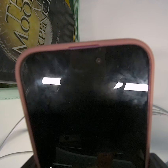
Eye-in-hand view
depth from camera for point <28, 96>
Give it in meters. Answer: 0.071 m
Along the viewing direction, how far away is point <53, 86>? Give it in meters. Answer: 0.070 m
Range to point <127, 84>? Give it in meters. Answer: 0.066 m
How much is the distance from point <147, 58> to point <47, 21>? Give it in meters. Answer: 0.184 m
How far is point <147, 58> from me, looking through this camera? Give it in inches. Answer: 2.4 in
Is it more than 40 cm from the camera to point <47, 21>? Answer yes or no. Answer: no
